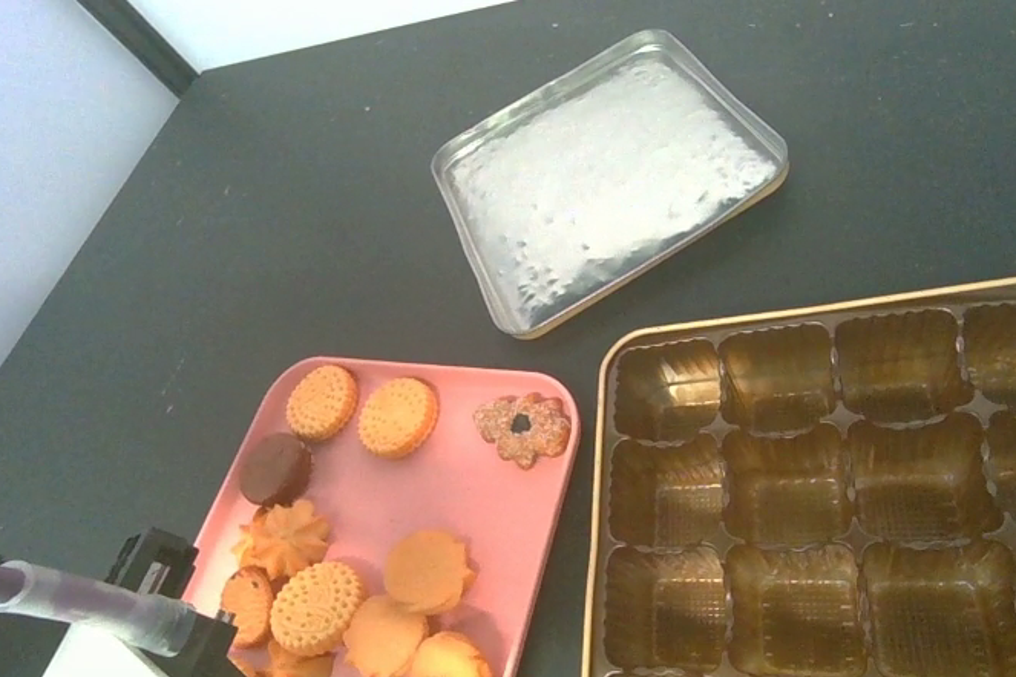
1. how wide the dark brown cookie at <278, 460> is?
1.7 in
2. What is the direct line distance between the dark brown cookie at <278, 460> and the pink tray at <449, 489>?
4.4 in
3. What depth does the camera see the pink tray at <449, 489> at?
13.6 in
4. The dark brown cookie at <278, 460> or the gold tin at <897, 498>: which one is nearer the camera?
the gold tin
